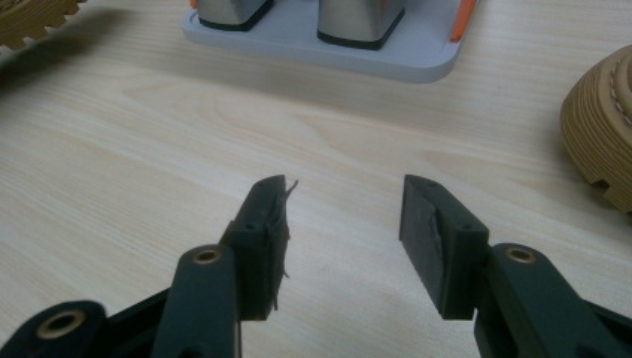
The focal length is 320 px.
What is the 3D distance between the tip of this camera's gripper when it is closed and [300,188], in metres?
0.07

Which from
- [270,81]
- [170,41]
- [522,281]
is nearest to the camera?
[522,281]

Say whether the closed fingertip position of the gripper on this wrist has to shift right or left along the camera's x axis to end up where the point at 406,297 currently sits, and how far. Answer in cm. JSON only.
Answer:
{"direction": "right", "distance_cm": 3.1}

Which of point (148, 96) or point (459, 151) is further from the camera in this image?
point (148, 96)

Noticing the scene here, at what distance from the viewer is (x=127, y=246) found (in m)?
0.18

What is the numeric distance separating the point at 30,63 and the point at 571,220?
1.482 ft

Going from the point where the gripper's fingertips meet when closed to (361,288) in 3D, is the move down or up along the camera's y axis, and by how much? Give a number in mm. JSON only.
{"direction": "down", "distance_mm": 41}

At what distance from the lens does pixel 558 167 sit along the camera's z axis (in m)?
0.16

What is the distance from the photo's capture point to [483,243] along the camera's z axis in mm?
71

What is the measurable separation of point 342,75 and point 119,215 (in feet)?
0.56

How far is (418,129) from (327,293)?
107 millimetres

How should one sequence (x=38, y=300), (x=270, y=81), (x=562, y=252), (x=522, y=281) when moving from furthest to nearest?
(x=270, y=81) → (x=38, y=300) → (x=562, y=252) → (x=522, y=281)

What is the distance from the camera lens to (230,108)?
0.755ft

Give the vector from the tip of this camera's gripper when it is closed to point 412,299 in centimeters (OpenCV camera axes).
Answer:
(3.4, 4.4, 2.8)

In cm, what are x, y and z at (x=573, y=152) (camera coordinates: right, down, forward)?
(11.5, -1.2, 14.3)

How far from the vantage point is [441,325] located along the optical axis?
0.13 meters

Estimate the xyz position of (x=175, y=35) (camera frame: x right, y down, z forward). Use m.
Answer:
(-0.130, -0.135, 0.299)

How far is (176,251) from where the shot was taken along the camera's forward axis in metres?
0.18

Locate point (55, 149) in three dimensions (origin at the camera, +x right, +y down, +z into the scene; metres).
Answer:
(-0.193, -0.022, 0.240)

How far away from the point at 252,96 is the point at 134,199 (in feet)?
0.34

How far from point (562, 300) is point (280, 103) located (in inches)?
7.66

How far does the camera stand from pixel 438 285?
78mm

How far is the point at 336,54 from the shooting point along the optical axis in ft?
0.74

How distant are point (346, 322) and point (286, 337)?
0.089 ft

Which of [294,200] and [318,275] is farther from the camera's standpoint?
[294,200]

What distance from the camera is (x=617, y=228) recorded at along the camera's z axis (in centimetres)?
14.0
